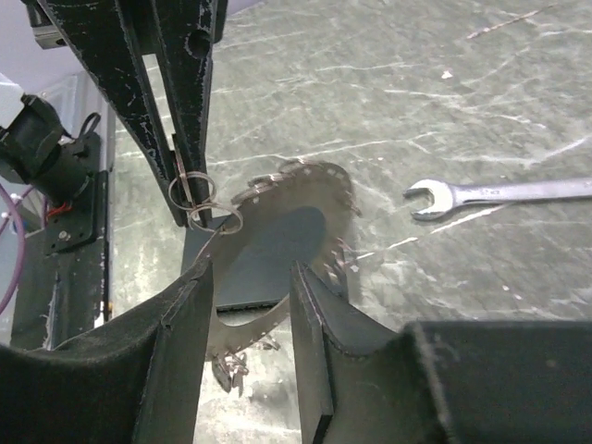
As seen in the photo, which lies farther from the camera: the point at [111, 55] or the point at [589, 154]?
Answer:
Farther: the point at [589, 154]
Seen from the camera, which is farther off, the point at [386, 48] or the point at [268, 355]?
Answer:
The point at [386, 48] lies farther out.
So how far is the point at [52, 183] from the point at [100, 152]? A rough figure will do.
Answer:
Close to 0.10 metres.
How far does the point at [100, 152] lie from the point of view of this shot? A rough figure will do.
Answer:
Maybe 0.56 metres.
